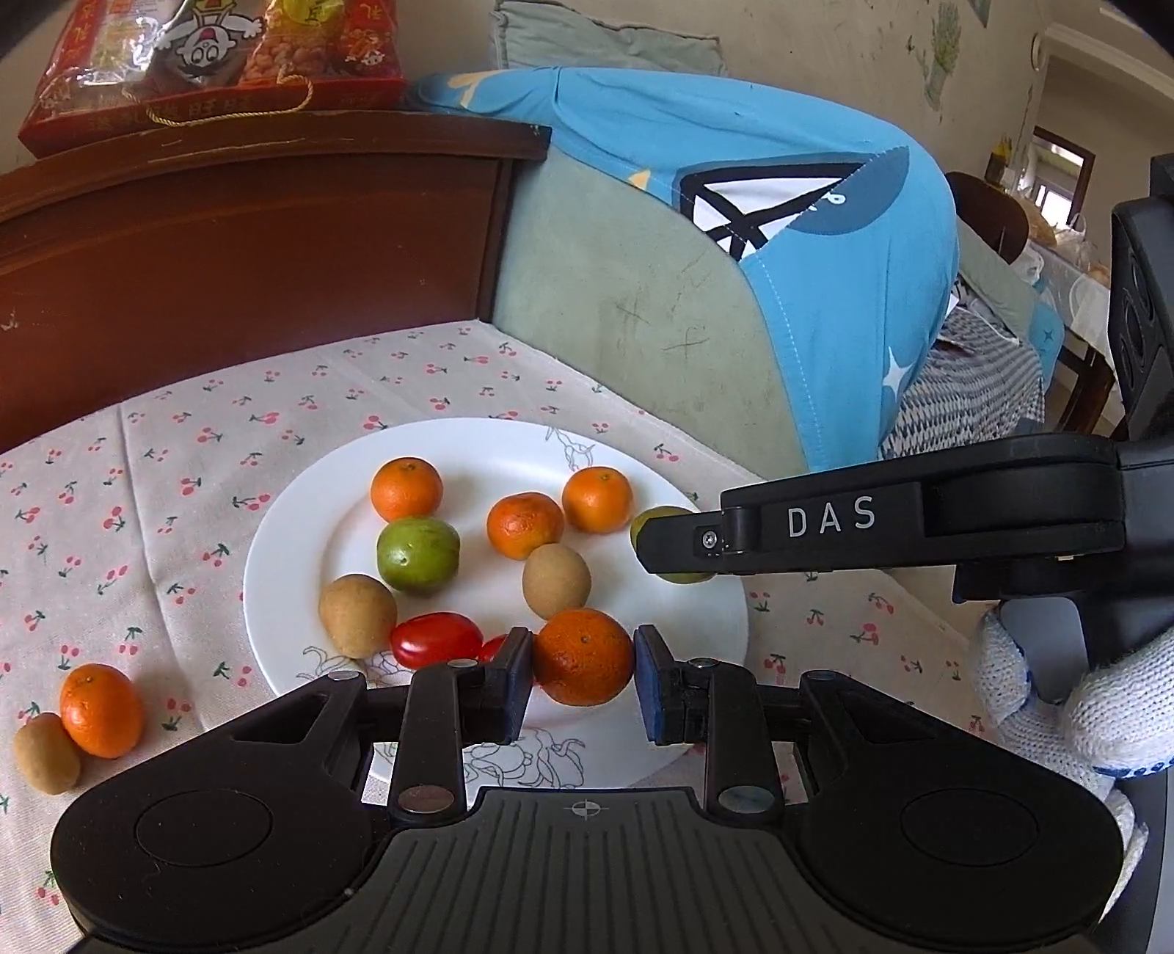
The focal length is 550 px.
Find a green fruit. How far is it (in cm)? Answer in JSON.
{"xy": [417, 551], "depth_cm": 18.8}
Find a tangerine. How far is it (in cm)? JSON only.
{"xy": [585, 657], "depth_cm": 13.7}
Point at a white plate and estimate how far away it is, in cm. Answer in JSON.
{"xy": [315, 534], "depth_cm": 20.6}
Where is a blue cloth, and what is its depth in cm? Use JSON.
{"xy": [850, 273], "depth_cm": 22.4}
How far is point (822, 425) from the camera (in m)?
0.261
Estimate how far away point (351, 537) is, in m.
0.214
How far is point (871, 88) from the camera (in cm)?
99.3
